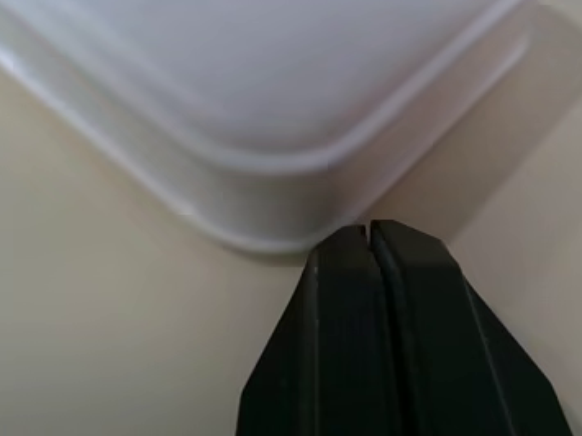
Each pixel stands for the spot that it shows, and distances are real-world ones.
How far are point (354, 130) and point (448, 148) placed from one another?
0.145 ft

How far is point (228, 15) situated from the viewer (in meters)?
0.085

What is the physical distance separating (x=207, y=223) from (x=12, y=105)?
0.048 meters

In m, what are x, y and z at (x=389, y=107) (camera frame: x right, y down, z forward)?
(0.013, -0.014, 0.082)

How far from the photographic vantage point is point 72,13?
0.084 metres

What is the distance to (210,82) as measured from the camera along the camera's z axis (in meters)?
0.079

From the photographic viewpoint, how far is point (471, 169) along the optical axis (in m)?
0.116

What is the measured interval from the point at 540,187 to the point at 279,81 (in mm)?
60

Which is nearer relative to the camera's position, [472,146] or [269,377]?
[269,377]

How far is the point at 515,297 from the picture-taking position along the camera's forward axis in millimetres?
104

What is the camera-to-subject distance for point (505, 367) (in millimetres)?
65

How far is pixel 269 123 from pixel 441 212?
0.045 metres

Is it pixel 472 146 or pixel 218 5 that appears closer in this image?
pixel 218 5

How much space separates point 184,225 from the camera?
10.7 centimetres

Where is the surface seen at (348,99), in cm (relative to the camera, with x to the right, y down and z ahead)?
(0.7, -1.5, 7.9)

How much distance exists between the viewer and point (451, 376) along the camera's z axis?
62 mm

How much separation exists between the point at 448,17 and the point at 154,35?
0.131 ft

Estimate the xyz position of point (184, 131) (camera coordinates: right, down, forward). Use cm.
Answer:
(-1.3, -1.0, 7.8)

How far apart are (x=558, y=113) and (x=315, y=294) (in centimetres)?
8.0

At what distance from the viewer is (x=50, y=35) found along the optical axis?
8.8 cm
